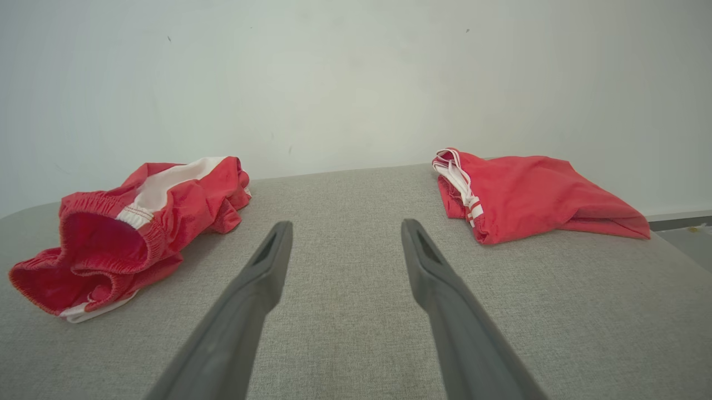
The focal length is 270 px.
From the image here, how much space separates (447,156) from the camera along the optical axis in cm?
39.7

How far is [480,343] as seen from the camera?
0.06 meters

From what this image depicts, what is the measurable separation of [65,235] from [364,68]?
0.53 metres

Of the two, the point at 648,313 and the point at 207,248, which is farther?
the point at 207,248

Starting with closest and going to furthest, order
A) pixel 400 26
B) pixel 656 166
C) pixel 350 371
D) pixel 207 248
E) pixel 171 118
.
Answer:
pixel 350 371 → pixel 207 248 → pixel 400 26 → pixel 171 118 → pixel 656 166

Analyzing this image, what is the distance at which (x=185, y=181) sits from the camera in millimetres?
310

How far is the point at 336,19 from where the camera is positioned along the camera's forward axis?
50.6 cm

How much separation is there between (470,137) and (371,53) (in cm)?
28.5

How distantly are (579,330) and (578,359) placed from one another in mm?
26

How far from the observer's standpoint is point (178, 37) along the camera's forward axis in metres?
0.51

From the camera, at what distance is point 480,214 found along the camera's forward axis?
0.905 ft

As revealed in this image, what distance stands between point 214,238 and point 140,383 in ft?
0.53

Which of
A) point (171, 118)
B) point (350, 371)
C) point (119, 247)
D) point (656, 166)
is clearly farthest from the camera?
point (656, 166)

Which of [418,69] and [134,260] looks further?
[418,69]

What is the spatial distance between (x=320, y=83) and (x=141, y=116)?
1.321 ft

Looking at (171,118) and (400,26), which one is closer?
(400,26)

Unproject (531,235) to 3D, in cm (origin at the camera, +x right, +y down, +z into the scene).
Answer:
(18.5, 1.5, 28.5)

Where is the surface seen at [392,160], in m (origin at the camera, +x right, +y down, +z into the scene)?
(0.084, -0.144, 0.646)

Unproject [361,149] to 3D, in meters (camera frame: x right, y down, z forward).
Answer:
(0.011, -0.168, 0.632)

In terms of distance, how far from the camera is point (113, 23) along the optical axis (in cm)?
49.7

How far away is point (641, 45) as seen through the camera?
528mm

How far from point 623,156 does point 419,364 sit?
2.676ft

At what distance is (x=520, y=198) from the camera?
0.30 meters
